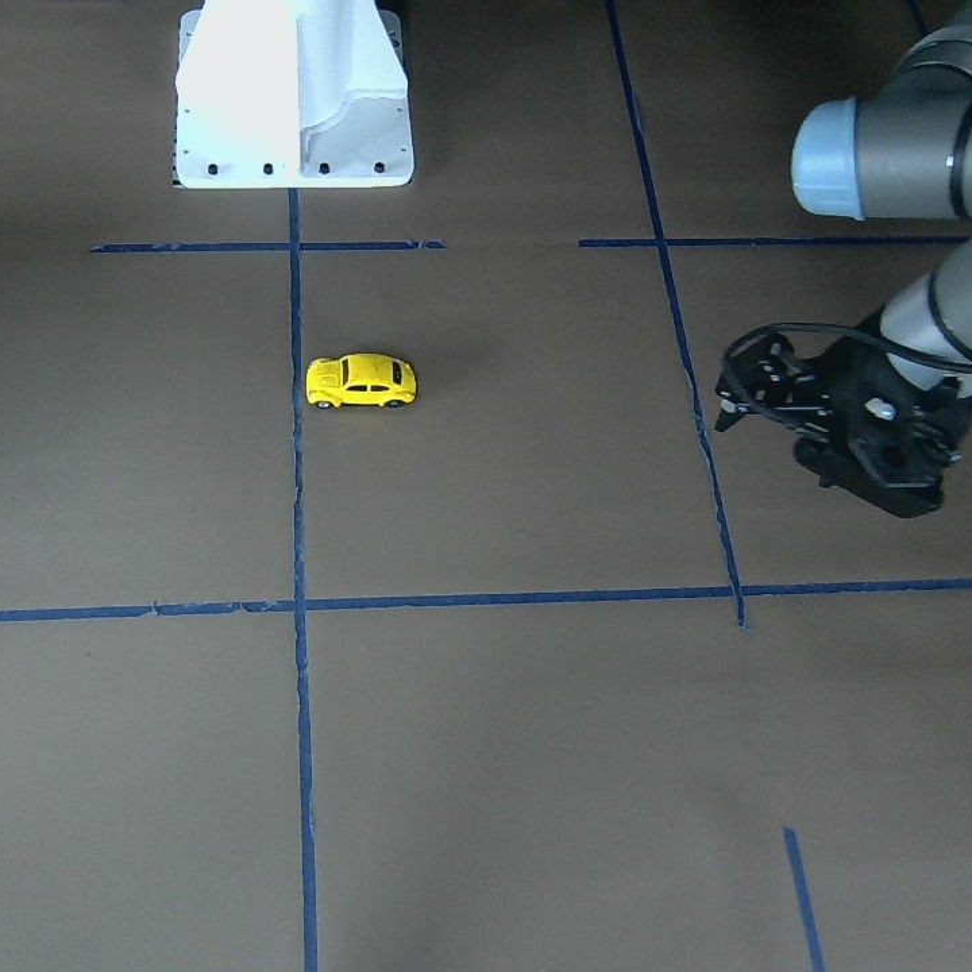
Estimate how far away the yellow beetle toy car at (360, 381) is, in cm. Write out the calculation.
Actual span ≈ 10.8 cm
Endpoints: (305, 383), (415, 379)
Span in pixels = √((415 − 305)² + (383 − 379)²) = 110 px
Focal length ≈ 930 px
Depth = focal length × actual span ÷ span in pixels = 930 × 10.8 ÷ 110 = 91.3 cm
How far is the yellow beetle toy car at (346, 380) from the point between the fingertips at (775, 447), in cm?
38.5
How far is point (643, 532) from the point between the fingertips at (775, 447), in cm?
17.7
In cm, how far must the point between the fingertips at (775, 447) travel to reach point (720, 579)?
17.7
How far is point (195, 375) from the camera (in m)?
0.920
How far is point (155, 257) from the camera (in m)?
0.977
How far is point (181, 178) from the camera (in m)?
1.019
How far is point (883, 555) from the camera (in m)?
0.881
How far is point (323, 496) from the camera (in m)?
0.877
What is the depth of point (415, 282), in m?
0.980
